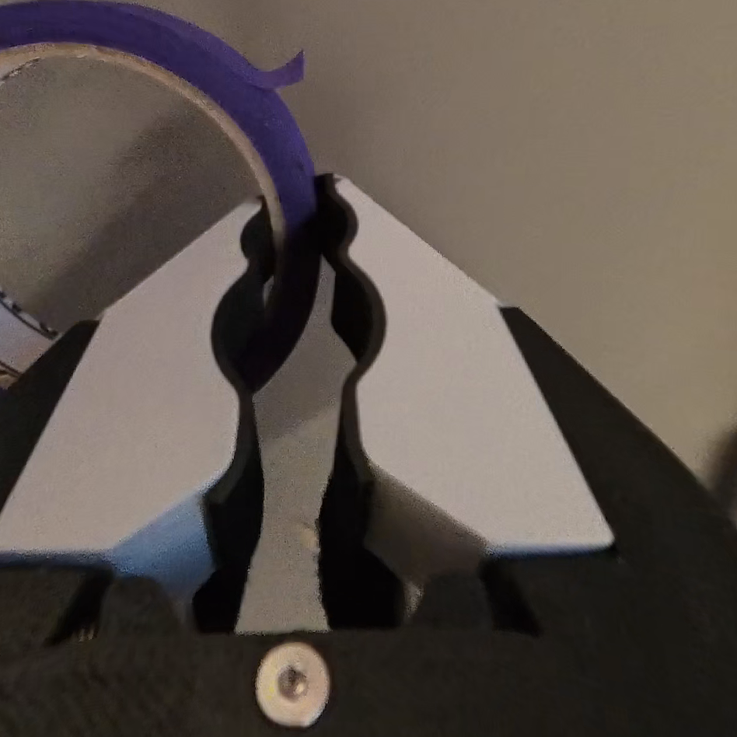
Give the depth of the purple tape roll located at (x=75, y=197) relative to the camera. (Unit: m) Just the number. 0.233
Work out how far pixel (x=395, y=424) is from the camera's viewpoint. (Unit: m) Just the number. 0.081
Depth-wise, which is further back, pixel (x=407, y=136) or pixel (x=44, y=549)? pixel (x=407, y=136)
